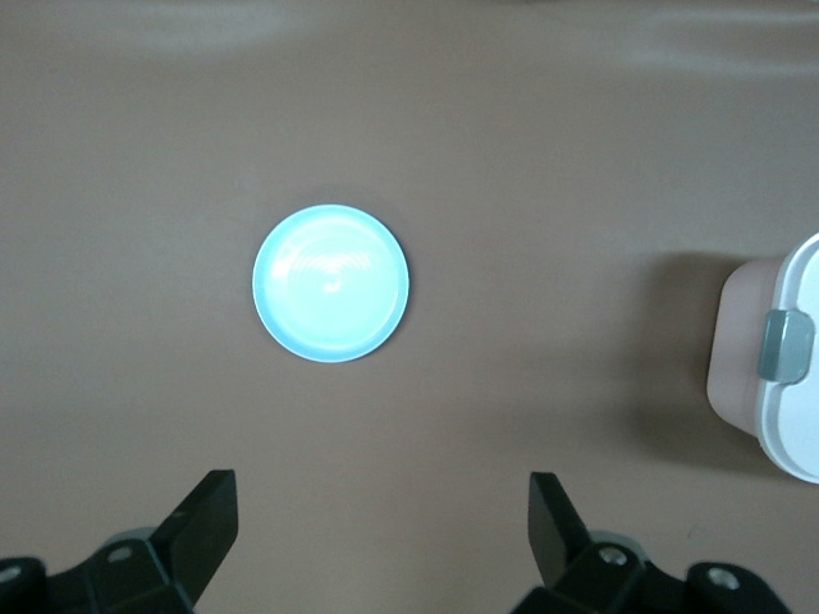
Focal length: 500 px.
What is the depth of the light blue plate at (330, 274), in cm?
59.2
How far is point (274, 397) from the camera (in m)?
0.610
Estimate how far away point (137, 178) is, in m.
0.605
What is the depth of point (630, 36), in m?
0.585
